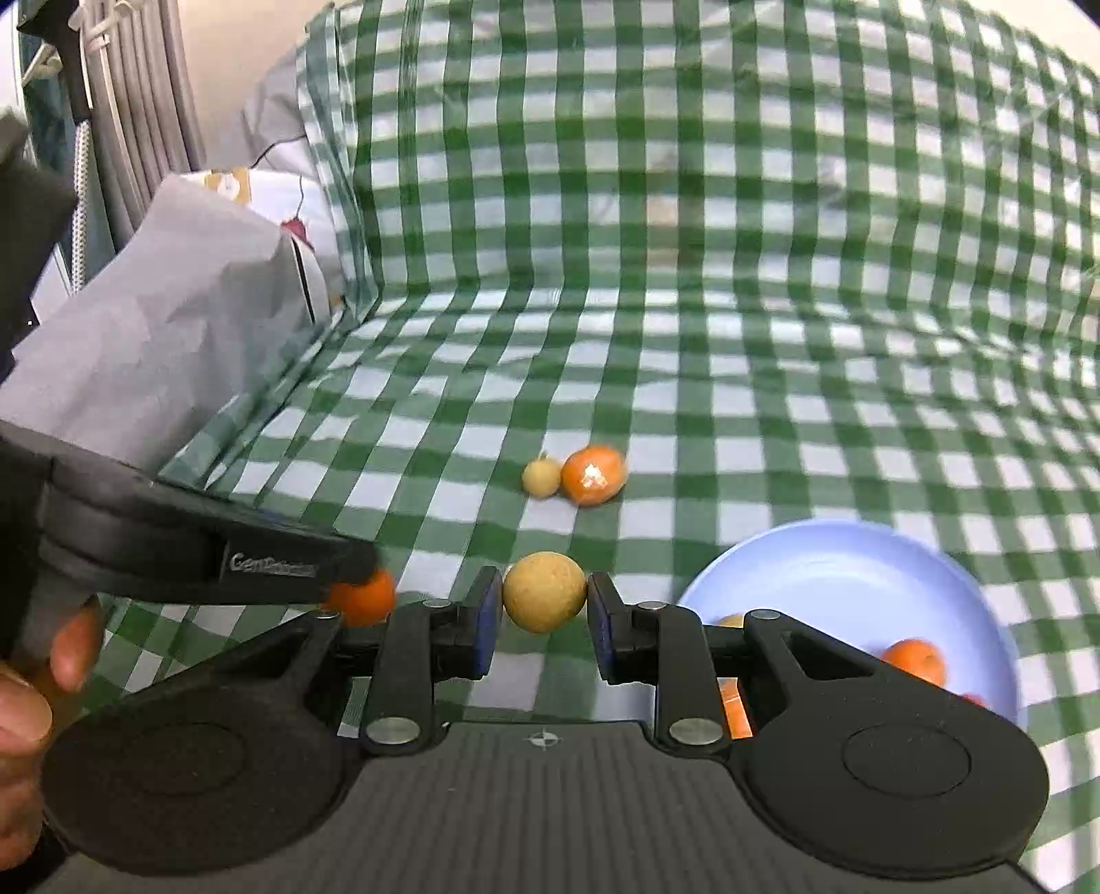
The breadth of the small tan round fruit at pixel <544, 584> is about 2.4 cm.
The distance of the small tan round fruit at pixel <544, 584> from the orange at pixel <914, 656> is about 18.9 cm.
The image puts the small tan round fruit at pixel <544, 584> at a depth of 13.5 cm.
